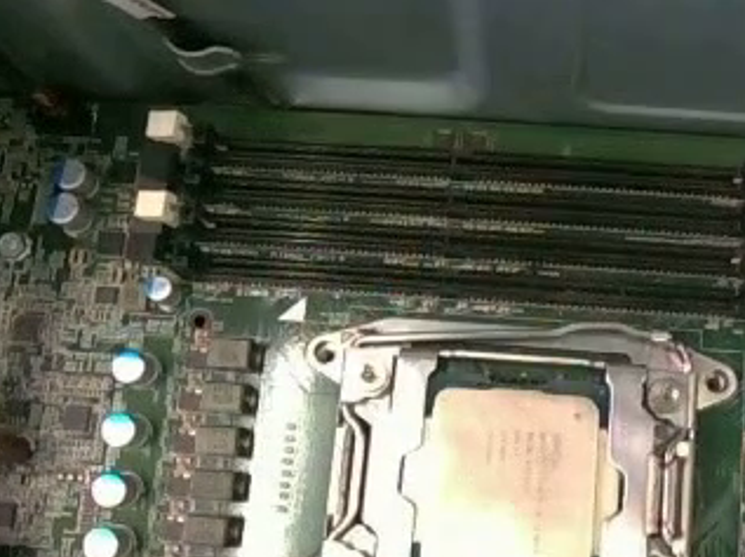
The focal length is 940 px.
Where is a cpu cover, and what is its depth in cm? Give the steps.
Pixel: (645, 504)
Opposite edges: (334, 481), (691, 494)
Span in the image = sqrt((691 - 334)^2 + (494 - 481)^2) = 357 px
Real span ≈ 8.1 cm
Depth = focal length * real span / span in the image = 940 * 8.1 / 357 = 21.3 cm
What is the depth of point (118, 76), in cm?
23.1
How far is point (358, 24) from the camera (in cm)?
20.3
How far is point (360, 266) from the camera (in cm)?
22.7
